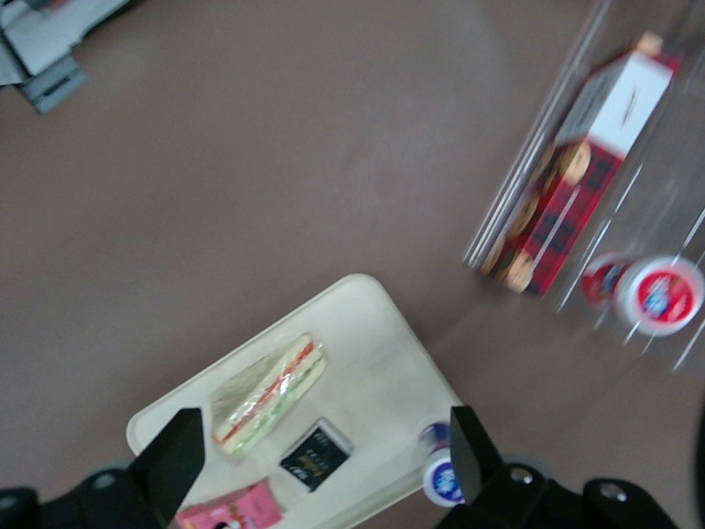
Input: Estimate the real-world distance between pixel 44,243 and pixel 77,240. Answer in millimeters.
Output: 44 mm
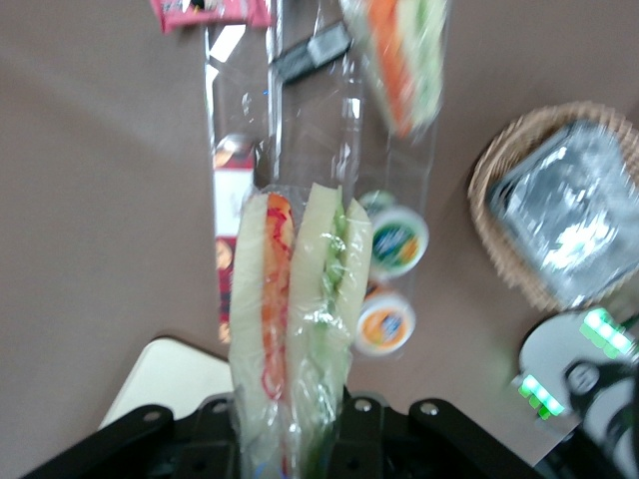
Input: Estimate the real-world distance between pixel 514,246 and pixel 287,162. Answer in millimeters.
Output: 340 mm
